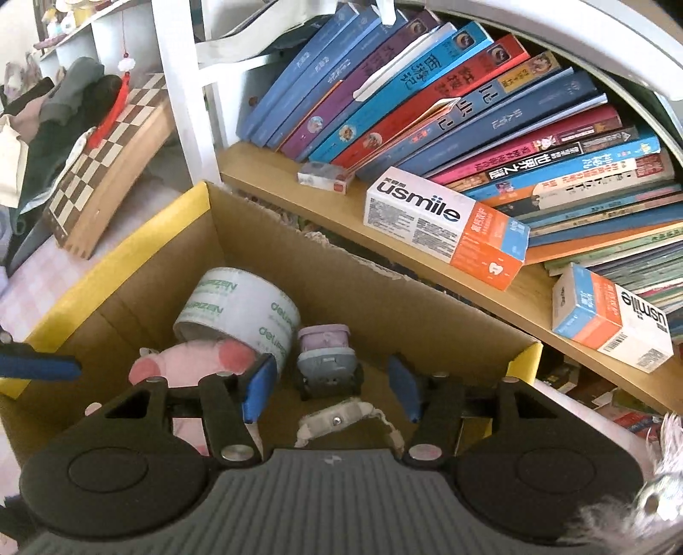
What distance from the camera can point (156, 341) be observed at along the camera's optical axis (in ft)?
0.760

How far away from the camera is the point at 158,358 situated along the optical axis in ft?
0.575

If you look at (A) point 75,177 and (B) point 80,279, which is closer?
(B) point 80,279

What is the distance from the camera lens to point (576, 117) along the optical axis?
0.522 ft

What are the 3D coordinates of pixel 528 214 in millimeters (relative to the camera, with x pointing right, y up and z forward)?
(180, 64, 245)

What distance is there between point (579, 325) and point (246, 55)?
38.0 centimetres

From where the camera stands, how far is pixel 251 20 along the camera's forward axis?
0.684 feet

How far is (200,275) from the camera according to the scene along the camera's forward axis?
0.815 ft

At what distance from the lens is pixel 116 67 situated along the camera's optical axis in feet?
1.415

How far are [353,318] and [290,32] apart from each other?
25.1cm

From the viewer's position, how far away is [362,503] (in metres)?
0.043

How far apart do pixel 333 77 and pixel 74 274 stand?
37.6cm

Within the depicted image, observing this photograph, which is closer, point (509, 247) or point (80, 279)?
point (80, 279)

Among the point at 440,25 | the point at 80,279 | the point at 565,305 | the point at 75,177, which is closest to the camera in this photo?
the point at 80,279

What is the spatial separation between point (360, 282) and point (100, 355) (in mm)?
188

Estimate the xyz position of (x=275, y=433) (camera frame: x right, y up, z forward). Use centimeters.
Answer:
(-3.7, -10.2, 19.9)

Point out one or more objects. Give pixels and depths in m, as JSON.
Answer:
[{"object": "watch", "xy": [341, 420], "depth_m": 0.179}]

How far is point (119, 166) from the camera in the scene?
0.302 metres
